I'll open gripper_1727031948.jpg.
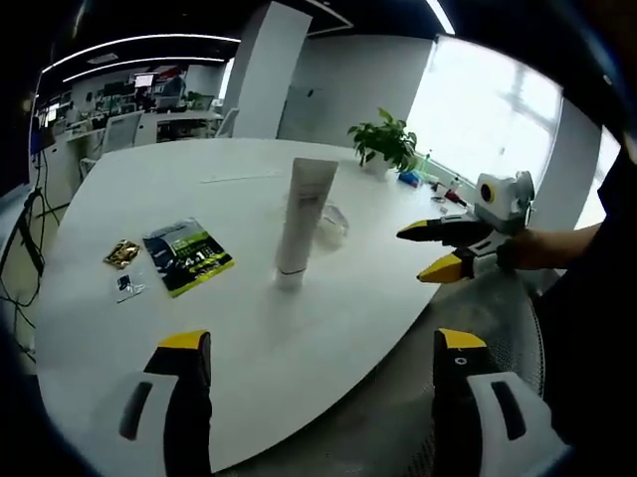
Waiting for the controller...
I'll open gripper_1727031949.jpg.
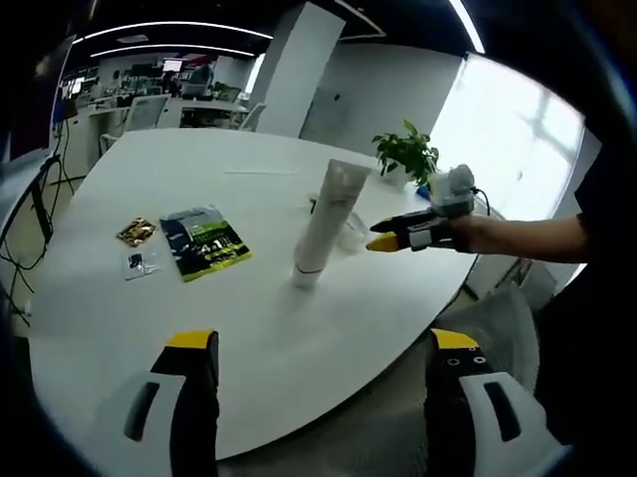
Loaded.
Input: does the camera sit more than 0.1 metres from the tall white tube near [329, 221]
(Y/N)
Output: Y
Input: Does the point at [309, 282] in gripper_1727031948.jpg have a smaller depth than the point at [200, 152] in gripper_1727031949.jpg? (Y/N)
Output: Y
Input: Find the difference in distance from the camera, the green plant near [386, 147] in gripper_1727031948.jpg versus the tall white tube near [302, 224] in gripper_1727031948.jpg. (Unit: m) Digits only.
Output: 0.706
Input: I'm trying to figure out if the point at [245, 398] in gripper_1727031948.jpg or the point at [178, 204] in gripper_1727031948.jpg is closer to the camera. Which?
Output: point at [245, 398] in gripper_1727031948.jpg
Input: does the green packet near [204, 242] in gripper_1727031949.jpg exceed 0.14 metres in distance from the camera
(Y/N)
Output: Y
